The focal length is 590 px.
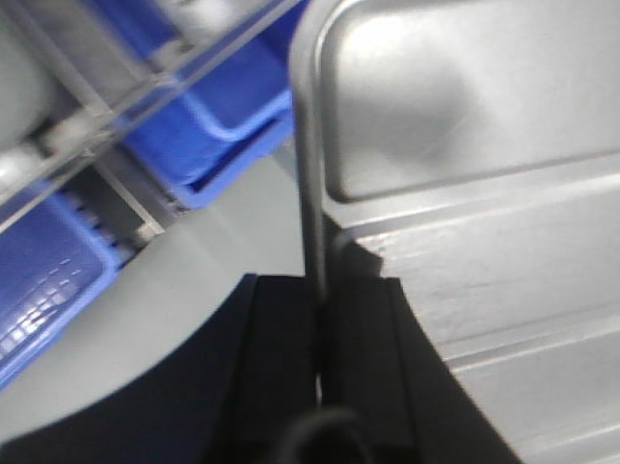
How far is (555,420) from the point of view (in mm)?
191

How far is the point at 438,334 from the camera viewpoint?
0.161m

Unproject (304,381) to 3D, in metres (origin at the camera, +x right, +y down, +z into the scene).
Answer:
(-0.001, 0.021, 0.086)

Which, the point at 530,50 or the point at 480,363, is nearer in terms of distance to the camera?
the point at 530,50

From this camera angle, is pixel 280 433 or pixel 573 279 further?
pixel 573 279

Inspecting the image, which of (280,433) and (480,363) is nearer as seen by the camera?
(280,433)

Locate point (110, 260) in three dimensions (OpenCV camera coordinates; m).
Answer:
(-0.236, 0.034, 0.711)

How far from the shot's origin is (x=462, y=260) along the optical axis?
14.8 centimetres

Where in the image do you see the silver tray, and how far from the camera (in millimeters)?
[515,169], 137 millimeters

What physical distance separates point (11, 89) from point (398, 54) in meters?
0.231

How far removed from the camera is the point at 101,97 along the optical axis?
31.2 centimetres

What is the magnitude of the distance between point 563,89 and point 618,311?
0.072m

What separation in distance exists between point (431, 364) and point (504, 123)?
6.7 cm

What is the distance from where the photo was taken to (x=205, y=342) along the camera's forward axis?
87mm

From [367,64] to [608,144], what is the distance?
6.4 centimetres

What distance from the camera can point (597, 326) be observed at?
0.558 ft

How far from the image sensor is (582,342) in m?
0.172

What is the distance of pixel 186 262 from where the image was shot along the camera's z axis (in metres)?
1.003
